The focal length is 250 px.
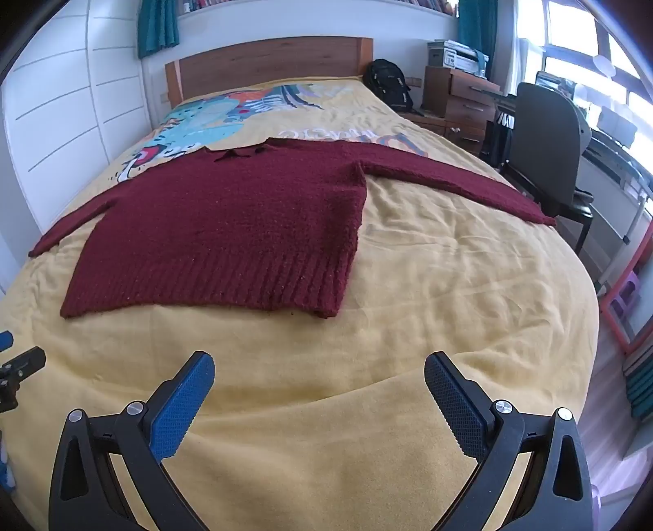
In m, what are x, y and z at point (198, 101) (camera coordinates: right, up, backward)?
(-0.837, 1.194, -1.237)

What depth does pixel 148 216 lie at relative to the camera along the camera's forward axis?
347 millimetres

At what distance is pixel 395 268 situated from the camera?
0.871 ft

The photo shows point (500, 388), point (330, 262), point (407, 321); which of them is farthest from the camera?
point (330, 262)

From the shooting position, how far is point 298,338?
0.700ft

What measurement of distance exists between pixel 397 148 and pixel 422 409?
0.57 m

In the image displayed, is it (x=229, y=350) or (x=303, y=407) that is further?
(x=229, y=350)

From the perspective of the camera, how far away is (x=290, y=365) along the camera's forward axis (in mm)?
197

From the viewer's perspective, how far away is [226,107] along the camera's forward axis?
109.4cm

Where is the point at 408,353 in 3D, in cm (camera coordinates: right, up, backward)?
(7.5, -6.5, -20.4)

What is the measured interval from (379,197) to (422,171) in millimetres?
150

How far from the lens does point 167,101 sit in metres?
1.38

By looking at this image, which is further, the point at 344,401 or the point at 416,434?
the point at 344,401

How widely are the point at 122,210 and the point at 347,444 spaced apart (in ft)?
1.73

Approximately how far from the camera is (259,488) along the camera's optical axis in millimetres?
114

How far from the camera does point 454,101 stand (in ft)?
4.19

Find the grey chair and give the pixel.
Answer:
(543,138)
